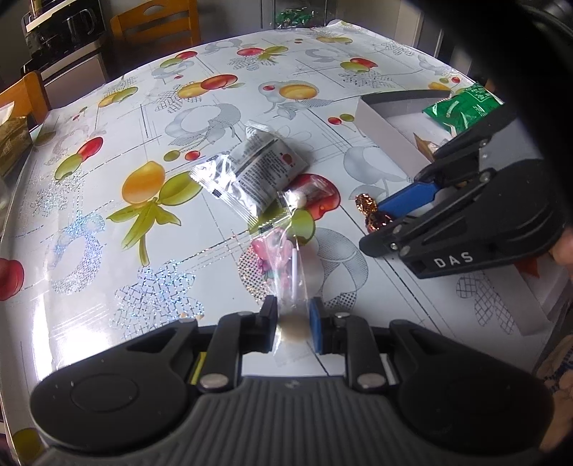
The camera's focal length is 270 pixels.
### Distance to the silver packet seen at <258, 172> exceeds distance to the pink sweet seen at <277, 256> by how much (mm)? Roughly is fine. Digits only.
62

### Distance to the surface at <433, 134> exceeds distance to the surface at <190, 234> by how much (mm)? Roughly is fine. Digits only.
80

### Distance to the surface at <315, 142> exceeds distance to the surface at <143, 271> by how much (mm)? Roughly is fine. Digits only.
85

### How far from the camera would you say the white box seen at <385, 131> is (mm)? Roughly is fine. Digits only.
250

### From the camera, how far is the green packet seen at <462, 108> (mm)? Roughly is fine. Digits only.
244

